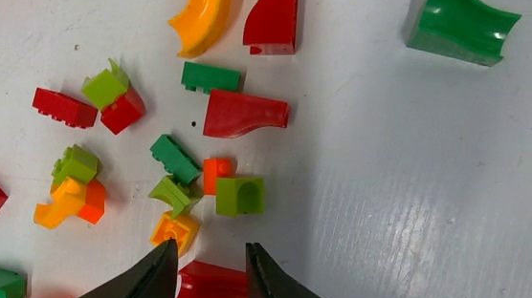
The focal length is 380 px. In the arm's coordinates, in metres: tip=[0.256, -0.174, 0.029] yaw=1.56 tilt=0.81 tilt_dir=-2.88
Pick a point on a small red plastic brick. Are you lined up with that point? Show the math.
Small red plastic brick: pixel (210, 287)
Going straight down, the gripper lands at: (227, 238)
Gap right in the picture ≈ -0.004 m
Gap up in the picture ≈ -0.020 m
Picture right, in the arm's axes = (cos(yaw), sin(yaw)) = (cos(1.56), sin(1.56)) = (0.011, 1.000)
Picture up, in the arm's axes = (-sin(yaw), cos(yaw)) = (-1.000, 0.011)
Move = gap right × picture right + gap up × picture up = -0.004 × (0.011, 1.000) + (-0.020) × (-1.000, 0.011) = (0.020, -0.004) m
Target = tip + move = (0.256, -0.174) + (0.020, -0.004) = (0.276, -0.178) m
Distance to move = √(0.020² + (-0.004)²) = 0.02040 m
Lined up (within 0.02 m)? 0.02040 ≥ 0.02, so no
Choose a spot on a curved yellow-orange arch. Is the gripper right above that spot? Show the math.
Curved yellow-orange arch: pixel (203, 13)
Going straight down, the gripper lands at: (227, 238)
Gap right in the picture ≈ -0.007 m
Gap up in the picture ≈ 0.095 m
Picture right, in the arm's axes = (cos(yaw), sin(yaw)) = (cos(1.56), sin(1.56)) = (0.011, 1.000)
Picture up, in the arm's axes = (-sin(yaw), cos(yaw)) = (-1.000, 0.011)
Move = gap right × picture right + gap up × picture up = -0.007 × (0.011, 1.000) + 0.095 × (-1.000, 0.011) = (-0.095, -0.006) m
Target = tip + move = (0.256, -0.174) + (-0.095, -0.006) = (0.161, -0.180) m
Distance to move = √((-0.095)² + (-0.006)²) = 0.095 m
Lined up (within 0.02 m)? 0.095 ≥ 0.02, so no
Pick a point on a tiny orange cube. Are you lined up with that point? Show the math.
Tiny orange cube: pixel (218, 172)
Going straight down, the gripper lands at: (227, 238)
Gap right in the picture ≈ -0.001 m
Gap up in the picture ≈ 0.031 m
Picture right, in the arm's axes = (cos(yaw), sin(yaw)) = (cos(1.56), sin(1.56)) = (0.011, 1.000)
Picture up, in the arm's axes = (-sin(yaw), cos(yaw)) = (-1.000, 0.011)
Move = gap right × picture right + gap up × picture up = -0.001 × (0.011, 1.000) + 0.031 × (-1.000, 0.011) = (-0.031, -0.001) m
Target = tip + move = (0.256, -0.174) + (-0.031, -0.001) = (0.225, -0.175) m
Distance to move = √((-0.031)² + (-0.001)²) = 0.031 m
Lined up (within 0.02 m)? 0.031 ≥ 0.02, so no
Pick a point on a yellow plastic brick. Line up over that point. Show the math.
Yellow plastic brick: pixel (174, 230)
Going straight down, the gripper lands at: (227, 238)
Gap right in the picture ≈ -0.021 m
Gap up in the picture ≈ 0.005 m
Picture right, in the arm's axes = (cos(yaw), sin(yaw)) = (cos(1.56), sin(1.56)) = (0.011, 1.000)
Picture up, in the arm's axes = (-sin(yaw), cos(yaw)) = (-1.000, 0.011)
Move = gap right × picture right + gap up × picture up = -0.021 × (0.011, 1.000) + 0.005 × (-1.000, 0.011) = (-0.005, -0.021) m
Target = tip + move = (0.256, -0.174) + (-0.005, -0.021) = (0.251, -0.195) m
Distance to move = √((-0.005)² + (-0.021)²) = 0.022 m
Already lined up (within 0.02 m)? 0.022 ≥ 0.02, so no
